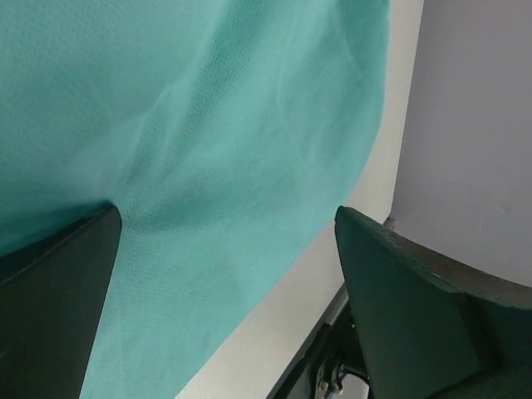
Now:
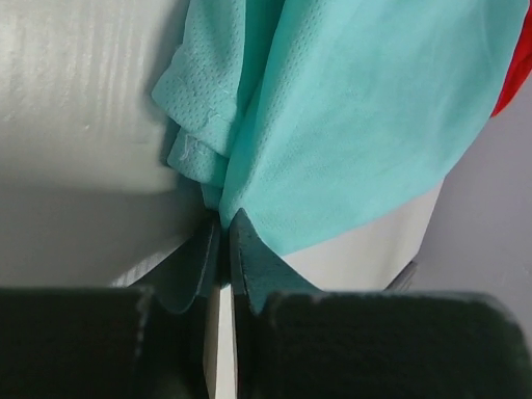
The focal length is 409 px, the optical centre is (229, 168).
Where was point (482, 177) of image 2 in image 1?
[436, 120]
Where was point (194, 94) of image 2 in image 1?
out of view
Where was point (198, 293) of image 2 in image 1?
on the gripper
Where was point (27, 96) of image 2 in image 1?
out of view
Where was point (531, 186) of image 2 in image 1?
[486, 121]
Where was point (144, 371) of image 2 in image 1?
on the gripper
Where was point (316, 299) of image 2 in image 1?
on the gripper
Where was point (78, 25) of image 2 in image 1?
out of view
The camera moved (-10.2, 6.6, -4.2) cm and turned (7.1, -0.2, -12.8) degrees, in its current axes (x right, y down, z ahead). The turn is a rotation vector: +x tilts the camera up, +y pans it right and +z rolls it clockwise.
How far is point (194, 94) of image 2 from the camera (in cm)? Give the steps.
Same point in image 1: out of view, so can't triangulate
Depth by eye ≈ 11.0 cm
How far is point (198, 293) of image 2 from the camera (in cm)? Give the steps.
Same point in image 1: it moves with the camera, so can't triangulate
Depth by eye ≈ 7.3 cm
